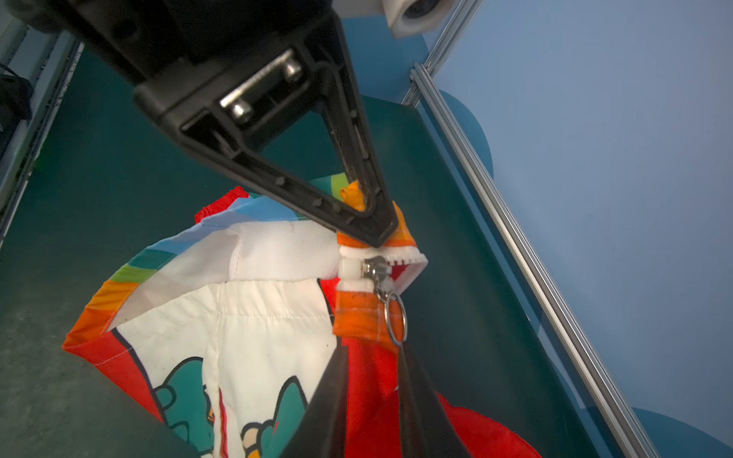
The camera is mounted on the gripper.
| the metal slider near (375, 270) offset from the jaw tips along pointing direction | 24 mm |
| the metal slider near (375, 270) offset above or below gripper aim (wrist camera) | Up 18 mm |
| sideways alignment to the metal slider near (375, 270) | Right 4 mm |
